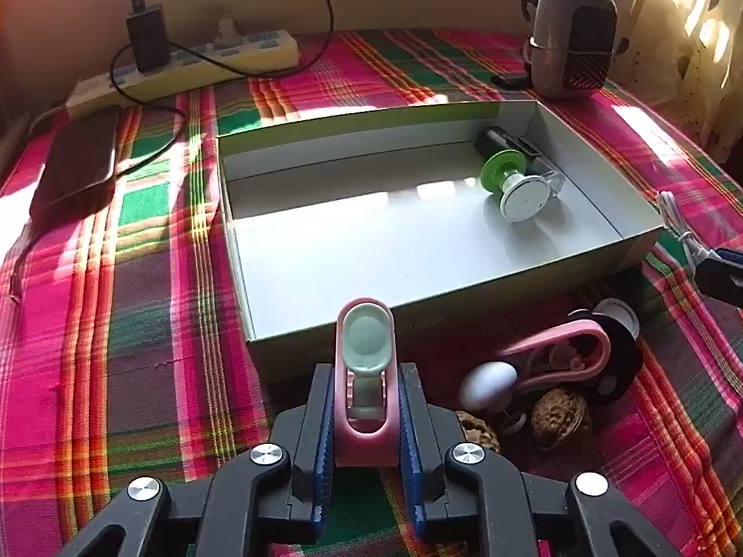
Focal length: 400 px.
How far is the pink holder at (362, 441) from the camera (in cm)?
10.8
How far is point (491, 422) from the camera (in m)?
0.150
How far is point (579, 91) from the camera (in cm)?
36.0
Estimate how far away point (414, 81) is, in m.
0.371
